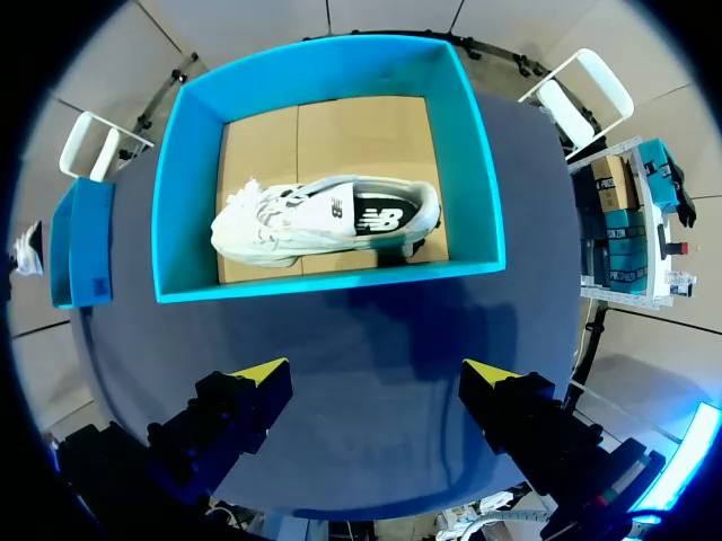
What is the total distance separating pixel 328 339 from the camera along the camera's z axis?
336 mm

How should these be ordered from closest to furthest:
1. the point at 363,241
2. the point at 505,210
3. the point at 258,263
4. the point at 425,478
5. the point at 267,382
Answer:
the point at 267,382 → the point at 363,241 → the point at 258,263 → the point at 505,210 → the point at 425,478

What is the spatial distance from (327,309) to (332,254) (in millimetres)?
79

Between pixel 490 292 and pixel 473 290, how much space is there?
1.25 inches

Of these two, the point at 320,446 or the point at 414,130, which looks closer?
the point at 414,130

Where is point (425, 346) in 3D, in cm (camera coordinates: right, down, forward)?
(7.5, 10.5, 34.6)

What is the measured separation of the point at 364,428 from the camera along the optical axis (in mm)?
350

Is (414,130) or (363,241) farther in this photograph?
(414,130)

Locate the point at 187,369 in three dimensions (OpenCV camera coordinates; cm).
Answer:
(-36.3, 17.7, 32.5)

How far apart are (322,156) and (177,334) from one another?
16.11 inches

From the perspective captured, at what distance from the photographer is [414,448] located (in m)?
0.359

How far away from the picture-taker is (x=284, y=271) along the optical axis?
0.323 meters

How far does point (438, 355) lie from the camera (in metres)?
0.348

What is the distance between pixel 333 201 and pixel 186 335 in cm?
36.8

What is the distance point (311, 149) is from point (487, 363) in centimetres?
44.7

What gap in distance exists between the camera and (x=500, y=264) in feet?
0.657

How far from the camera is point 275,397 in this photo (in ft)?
0.293

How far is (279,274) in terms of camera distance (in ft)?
1.060

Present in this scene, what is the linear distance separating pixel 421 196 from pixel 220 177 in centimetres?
32.3

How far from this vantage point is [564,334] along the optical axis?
365mm

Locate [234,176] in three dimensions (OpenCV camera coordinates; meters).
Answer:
(-0.227, -0.162, 0.306)

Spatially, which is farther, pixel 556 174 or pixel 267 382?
pixel 556 174

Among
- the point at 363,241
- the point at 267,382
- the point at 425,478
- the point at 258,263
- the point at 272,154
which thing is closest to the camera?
the point at 267,382
